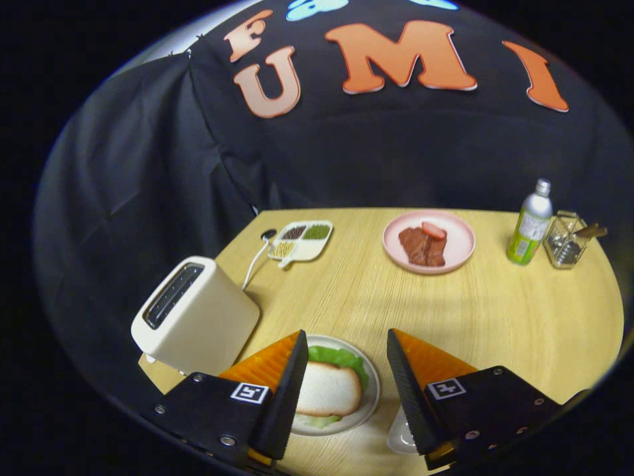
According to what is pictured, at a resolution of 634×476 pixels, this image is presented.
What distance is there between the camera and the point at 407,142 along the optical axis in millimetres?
503

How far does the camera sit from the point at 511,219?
38.4 centimetres

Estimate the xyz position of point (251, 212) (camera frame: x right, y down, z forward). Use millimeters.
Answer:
(-335, -150, 1071)

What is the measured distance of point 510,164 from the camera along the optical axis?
0.366 metres

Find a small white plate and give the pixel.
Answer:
[371, 396]

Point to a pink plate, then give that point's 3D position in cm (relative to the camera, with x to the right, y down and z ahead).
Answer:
(459, 246), at (29.7, 1.7, 38.2)

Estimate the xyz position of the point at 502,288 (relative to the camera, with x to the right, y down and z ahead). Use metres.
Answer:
(0.322, 0.100, 0.268)

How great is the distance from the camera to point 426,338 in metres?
0.263

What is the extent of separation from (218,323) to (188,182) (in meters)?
0.863

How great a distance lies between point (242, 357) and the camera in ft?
1.047

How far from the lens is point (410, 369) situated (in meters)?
0.079

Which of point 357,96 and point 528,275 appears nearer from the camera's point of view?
point 528,275

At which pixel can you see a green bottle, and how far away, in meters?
[531,228], 0.234 meters

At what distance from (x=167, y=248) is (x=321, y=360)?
0.934 metres

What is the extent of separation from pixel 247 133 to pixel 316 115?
14.40 inches

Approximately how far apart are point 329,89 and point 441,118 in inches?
12.96

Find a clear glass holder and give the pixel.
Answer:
[567, 239]

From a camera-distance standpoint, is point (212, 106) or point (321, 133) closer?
point (321, 133)

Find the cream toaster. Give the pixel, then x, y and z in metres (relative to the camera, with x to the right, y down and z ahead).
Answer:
(194, 316), at (-0.180, 0.123, 0.256)

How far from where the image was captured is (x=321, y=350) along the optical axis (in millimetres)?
287

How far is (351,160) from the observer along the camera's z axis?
2.122 ft

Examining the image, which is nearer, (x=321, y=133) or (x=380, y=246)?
(x=380, y=246)
